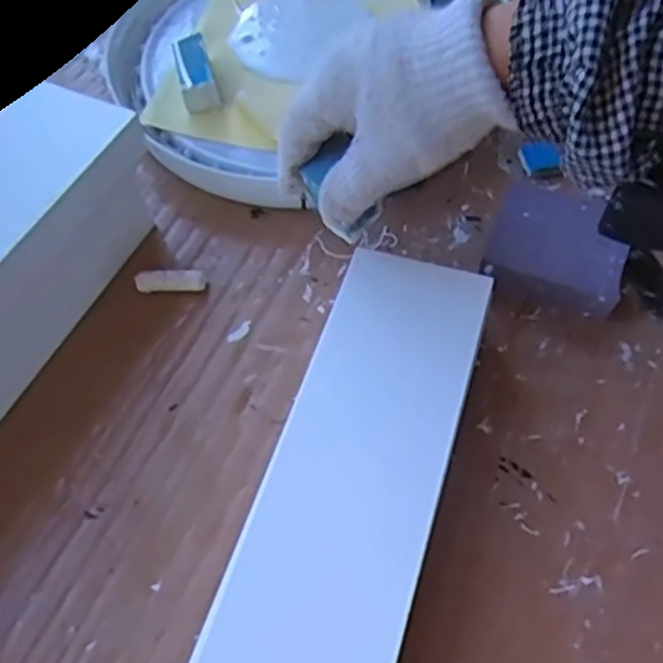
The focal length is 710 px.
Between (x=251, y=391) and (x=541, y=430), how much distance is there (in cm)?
16.9

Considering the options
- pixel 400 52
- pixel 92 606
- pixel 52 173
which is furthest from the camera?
pixel 52 173

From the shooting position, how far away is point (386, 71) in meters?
0.328

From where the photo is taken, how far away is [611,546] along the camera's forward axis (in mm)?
362

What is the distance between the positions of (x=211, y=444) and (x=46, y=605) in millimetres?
116

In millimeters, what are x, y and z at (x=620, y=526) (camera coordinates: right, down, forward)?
(150, 101, 368)

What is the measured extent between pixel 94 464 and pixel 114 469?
1.3 cm

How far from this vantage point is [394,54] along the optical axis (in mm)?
329

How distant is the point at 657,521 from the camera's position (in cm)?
36.9

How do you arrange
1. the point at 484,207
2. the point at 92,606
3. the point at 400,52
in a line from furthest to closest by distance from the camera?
1. the point at 484,207
2. the point at 92,606
3. the point at 400,52

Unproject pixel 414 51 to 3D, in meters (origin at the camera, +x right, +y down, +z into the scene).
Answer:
(0.038, -0.128, 0.325)

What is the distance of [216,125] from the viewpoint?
0.520 m

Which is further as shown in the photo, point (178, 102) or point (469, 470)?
point (178, 102)

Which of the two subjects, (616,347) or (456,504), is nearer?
(456,504)

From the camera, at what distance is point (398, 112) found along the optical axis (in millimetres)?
328

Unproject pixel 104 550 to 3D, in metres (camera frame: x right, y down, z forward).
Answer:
(-0.120, 0.116, 0.374)

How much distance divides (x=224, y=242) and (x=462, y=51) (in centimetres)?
22.7

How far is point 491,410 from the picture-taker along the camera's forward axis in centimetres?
40.6

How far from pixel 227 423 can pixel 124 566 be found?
0.094 metres

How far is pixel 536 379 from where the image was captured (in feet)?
1.360

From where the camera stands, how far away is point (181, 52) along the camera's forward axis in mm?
535

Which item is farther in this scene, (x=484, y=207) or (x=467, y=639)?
(x=484, y=207)

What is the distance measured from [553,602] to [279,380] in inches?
7.49
